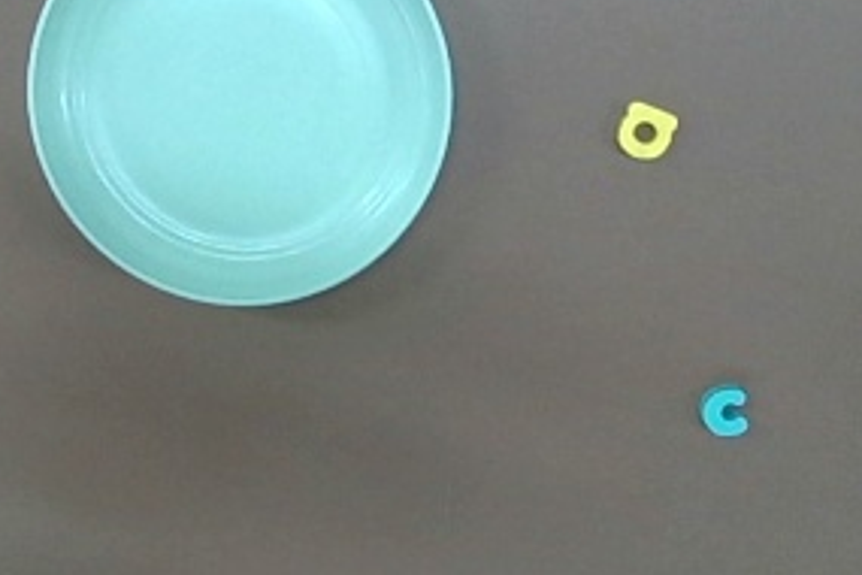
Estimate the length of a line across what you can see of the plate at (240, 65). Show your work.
True size ≈ 19.7 cm
Opposite edges: (28, 93), (452, 93)
Size in pixels = 452 - 28 = 424 px
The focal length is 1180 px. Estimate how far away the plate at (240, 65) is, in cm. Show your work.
Depth = focal length × true size / size in pixels = 1180 × 19.7 / 424 = 54.8 cm
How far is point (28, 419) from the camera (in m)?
0.608
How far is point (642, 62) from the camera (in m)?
0.553
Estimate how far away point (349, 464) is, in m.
0.603
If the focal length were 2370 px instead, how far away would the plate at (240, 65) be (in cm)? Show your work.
Depth = focal length × true size / size in pixels = 2370 × 19.7 / 424 = 110.1 cm
